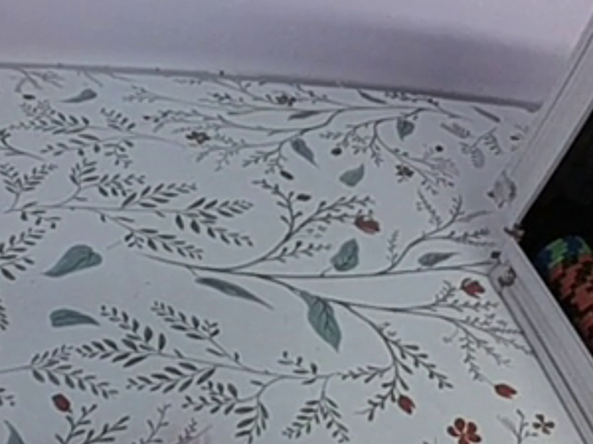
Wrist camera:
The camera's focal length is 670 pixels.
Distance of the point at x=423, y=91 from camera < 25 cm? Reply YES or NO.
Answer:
NO
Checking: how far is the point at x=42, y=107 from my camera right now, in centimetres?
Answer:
43.4 cm
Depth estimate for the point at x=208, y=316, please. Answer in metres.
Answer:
0.323 m
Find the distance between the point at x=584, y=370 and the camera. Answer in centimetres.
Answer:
30.8 cm
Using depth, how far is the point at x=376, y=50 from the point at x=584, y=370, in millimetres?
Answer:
354 mm
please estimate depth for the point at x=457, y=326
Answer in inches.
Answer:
13.9 in
